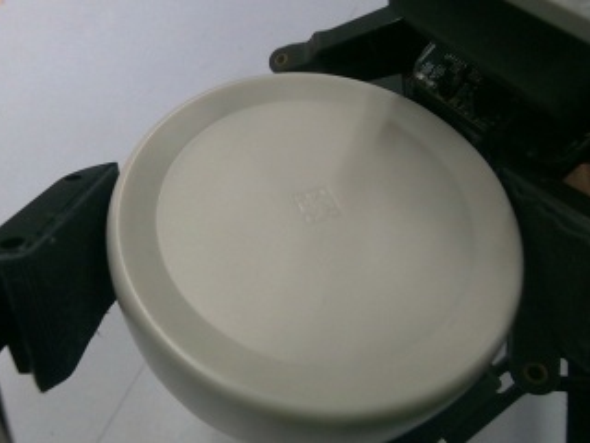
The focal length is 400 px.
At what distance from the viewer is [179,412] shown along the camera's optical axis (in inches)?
7.50

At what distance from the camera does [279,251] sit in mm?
73

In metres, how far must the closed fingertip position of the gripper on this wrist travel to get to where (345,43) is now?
0.06

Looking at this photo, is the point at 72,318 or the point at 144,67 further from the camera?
the point at 144,67

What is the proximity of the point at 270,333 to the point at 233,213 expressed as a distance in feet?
0.08

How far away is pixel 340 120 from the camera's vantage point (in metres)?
0.09

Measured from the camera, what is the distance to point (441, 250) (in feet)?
0.25

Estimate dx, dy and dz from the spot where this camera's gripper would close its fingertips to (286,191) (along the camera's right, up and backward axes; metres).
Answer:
(-0.002, 0.002, 0.028)

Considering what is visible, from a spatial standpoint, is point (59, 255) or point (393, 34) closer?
point (59, 255)

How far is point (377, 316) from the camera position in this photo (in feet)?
0.22

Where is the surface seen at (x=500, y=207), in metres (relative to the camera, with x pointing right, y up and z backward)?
(0.041, 0.003, -0.081)

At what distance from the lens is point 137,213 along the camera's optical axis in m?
0.07

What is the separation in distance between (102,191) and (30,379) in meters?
0.17

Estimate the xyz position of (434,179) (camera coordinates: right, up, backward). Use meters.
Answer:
(0.029, 0.009, -0.084)

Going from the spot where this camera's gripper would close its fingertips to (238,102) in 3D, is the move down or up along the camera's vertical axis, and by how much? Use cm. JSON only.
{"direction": "up", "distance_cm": 2.3}

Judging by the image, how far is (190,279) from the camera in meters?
0.07

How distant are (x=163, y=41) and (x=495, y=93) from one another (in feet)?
1.02

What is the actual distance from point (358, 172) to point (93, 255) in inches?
2.21

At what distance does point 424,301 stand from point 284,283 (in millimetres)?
24

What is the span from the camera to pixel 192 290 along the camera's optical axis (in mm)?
68

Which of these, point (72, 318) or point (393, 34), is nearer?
point (72, 318)

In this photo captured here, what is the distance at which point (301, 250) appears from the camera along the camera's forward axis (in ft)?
0.24

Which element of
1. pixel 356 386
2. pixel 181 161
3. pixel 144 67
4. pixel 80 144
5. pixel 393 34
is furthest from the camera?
pixel 144 67

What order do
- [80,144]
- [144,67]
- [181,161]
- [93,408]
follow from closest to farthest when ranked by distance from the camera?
[181,161]
[93,408]
[80,144]
[144,67]

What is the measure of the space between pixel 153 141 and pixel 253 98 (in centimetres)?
2.5

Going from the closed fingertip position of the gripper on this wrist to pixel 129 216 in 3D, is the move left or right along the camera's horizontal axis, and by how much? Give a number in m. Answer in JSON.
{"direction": "left", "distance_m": 0.031}

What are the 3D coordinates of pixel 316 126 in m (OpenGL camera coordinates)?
(0.005, 0.021, -0.089)
